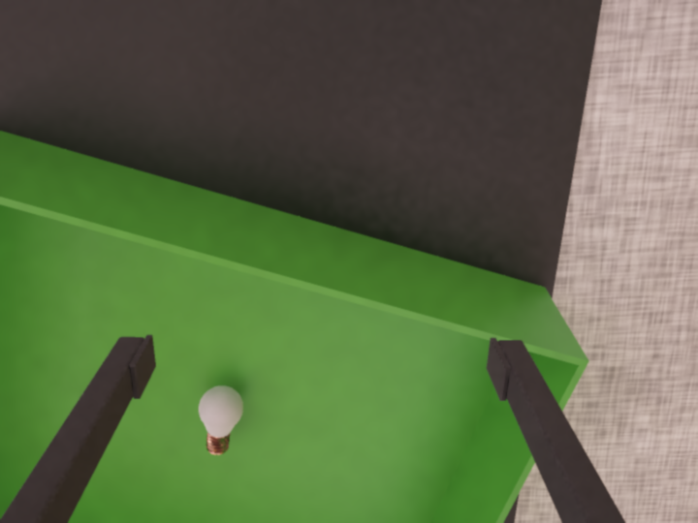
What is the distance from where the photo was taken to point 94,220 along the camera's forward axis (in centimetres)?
21.7

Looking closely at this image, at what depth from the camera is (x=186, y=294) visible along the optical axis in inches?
11.63

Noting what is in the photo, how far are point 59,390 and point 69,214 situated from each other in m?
0.145

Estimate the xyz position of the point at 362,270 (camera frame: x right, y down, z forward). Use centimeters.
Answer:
(0.5, 0.4, 24.5)

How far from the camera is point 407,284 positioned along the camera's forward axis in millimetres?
246

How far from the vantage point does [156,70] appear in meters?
0.257

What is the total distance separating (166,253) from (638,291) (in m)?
0.227

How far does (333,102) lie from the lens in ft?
0.852

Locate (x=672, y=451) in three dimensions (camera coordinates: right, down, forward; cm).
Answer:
(17.6, 10.3, 32.9)

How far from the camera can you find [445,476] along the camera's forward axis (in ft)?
1.096

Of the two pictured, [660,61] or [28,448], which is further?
[28,448]

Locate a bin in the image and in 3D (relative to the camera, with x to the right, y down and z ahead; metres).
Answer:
(286, 351), at (-0.032, 0.045, 0.306)

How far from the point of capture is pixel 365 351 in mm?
304

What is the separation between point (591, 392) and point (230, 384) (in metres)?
0.189

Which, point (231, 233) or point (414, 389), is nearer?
point (231, 233)

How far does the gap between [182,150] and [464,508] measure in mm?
221

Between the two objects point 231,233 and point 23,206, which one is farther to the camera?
point 231,233

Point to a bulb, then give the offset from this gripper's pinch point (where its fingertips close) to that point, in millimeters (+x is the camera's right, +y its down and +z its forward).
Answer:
[220,416], offset (-56, 51, 125)

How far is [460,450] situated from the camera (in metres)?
0.326
